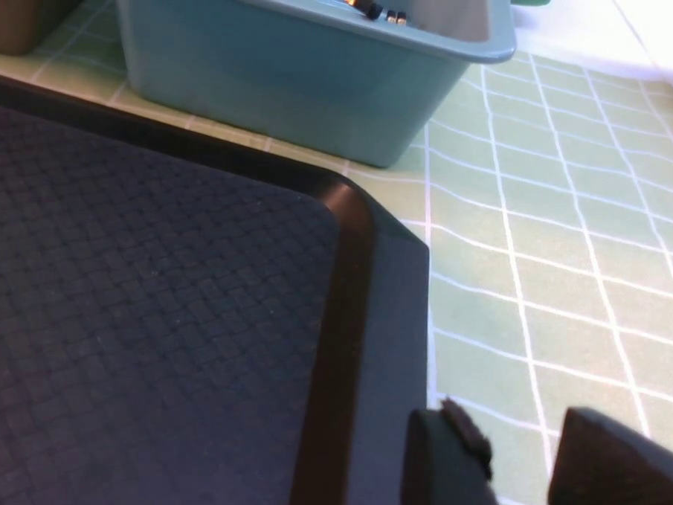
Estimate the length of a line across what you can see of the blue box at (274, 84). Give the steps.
True span: about 19.0 cm
Opposite edges: (129, 84), (455, 84)
Span in the image = 455 - 129 = 326 px
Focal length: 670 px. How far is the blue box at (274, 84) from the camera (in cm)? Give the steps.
Distance from the camera = focal length * true span / span in the image = 670 * 19.0 / 326 = 39.0 cm
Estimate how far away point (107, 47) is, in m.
0.45
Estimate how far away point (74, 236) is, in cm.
31.4
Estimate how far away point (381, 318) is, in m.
0.28
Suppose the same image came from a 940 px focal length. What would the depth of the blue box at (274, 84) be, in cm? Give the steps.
Distance from the camera = focal length * true span / span in the image = 940 * 19.0 / 326 = 54.8 cm
